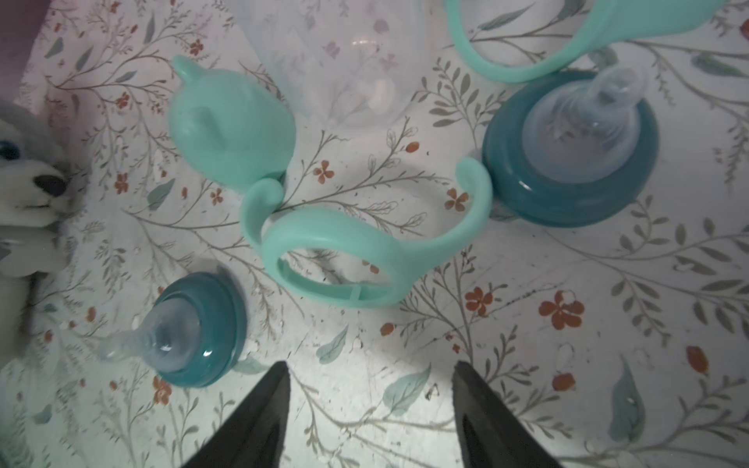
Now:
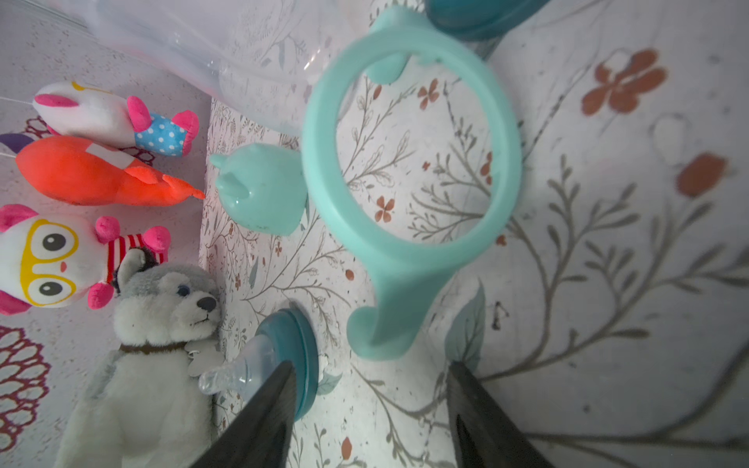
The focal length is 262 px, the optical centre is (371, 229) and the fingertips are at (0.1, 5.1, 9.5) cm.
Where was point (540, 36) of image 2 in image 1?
[545, 241]
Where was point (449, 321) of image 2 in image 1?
[396, 377]
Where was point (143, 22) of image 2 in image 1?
out of view
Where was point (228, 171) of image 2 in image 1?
[205, 106]
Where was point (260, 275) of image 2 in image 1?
[173, 206]
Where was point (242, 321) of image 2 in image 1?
[120, 239]
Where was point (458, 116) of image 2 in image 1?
[470, 242]
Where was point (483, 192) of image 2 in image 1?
[461, 310]
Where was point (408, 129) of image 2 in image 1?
[426, 212]
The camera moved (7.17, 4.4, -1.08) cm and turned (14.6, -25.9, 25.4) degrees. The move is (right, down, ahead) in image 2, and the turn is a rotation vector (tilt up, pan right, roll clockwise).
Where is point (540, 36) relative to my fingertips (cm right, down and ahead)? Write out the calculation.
Match in image 1: (545, 241)
Lens distortion: small
Corrected for the turn = (545, 241) rotated by (-14.6, 25.9, -25.4) degrees = (808, 174)
Parallax in x = 808 - 540 = 268 px
Pixels from centre = 808 - 371 = 437 px
Depth = (focal length · move right - pixels from centre · move ahead) / parallax = (262 · 7.17 - 437 · (-1.08)) / 268 = (1878.54 - (-471.96)) / 268 = 2350.5 / 268 = 8.8 cm
Right of the camera ≈ 5.7 cm
Down from the camera ≈ -6.0 cm
From the fingertips = (right, down, depth) - fingertips = (5.7, -6.0, 8.8) - (0.1, 5.1, 9.5) = (5.6, -11.1, -0.7) cm
Is that point where the fingertips would close? no
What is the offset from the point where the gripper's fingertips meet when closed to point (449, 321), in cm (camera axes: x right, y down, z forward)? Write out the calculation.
Match in image 1: (396, 377)
Lens distortion: small
Corrected for the turn = (396, 377) rotated by (-14.6, 25.9, -25.4) degrees = (674, 467)
Parallax in x = 674 - 449 = 225 px
Pixels from centre = 674 - 371 = 303 px
Depth = (focal length · move right - pixels from centre · move ahead) / parallax = (262 · 7.17 - 303 · (-1.08)) / 225 = (1878.54 - (-327.24)) / 225 = 2205.78 / 225 = 9.8 cm
Right of the camera ≈ 3.0 cm
Down from the camera ≈ 3.2 cm
From the fingertips = (right, down, depth) - fingertips = (3.0, 3.2, 9.8) - (0.1, 5.1, 9.5) = (2.9, -1.9, 0.3) cm
Is that point where the fingertips would close? maybe
